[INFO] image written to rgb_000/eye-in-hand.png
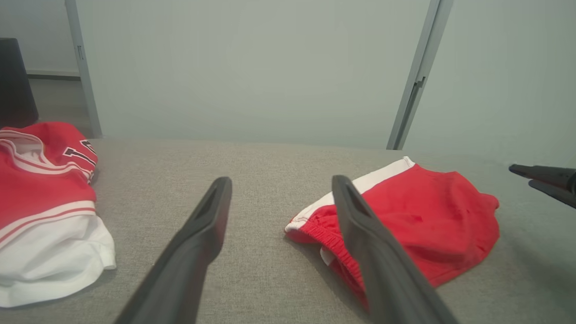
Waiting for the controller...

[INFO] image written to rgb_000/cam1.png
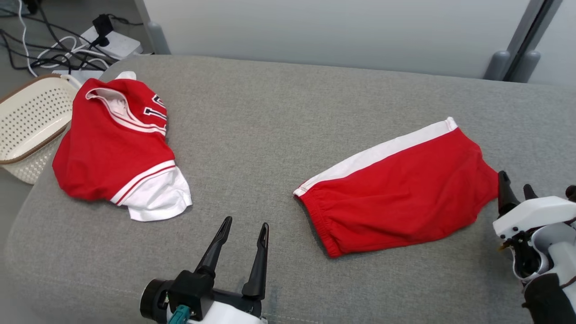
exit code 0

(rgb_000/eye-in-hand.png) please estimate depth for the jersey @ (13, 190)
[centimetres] Roughly 24.2 cm from the viewpoint.
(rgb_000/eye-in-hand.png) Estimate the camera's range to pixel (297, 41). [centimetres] Its depth is about 69.3 cm.
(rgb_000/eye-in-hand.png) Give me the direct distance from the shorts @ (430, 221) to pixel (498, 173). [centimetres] Around 37.2 cm.
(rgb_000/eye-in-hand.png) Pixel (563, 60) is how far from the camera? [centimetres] 78.6 cm.
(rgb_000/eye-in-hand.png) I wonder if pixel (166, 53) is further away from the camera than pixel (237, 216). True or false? True.
